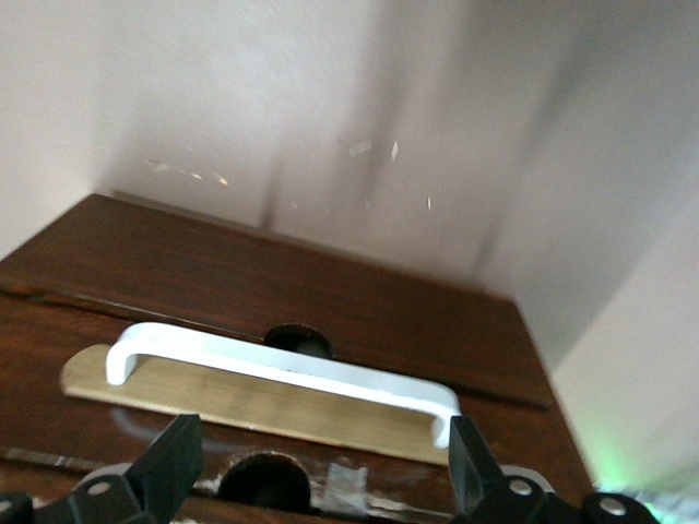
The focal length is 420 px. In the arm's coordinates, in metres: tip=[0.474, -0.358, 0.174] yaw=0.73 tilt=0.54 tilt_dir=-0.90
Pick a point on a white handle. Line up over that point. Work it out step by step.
White handle: at (284, 372)
Spot straight below the gripper: (331, 366)
Error right in the picture ~ -0.021 m
Error up in the picture ~ 0.001 m
Picture right, in the arm's axes = (cos(yaw), sin(yaw)) = (cos(0.73), sin(0.73)) = (0.745, 0.667)
Picture up, in the arm's axes = (-sin(yaw), cos(yaw)) = (-0.667, 0.745)
Move = error right * picture right + error up * picture up = -0.021 * (0.745, 0.667) + 0.001 * (-0.667, 0.745) = (-0.016, -0.013) m
Target = tip + move = (0.474, -0.358) + (-0.016, -0.013) = (0.458, -0.371) m
Distance to move = sqrt((-0.016)**2 + (-0.013)**2) = 0.021 m
Lined up before the move (within 0.02 m)? 0.021 >= 0.02, so no
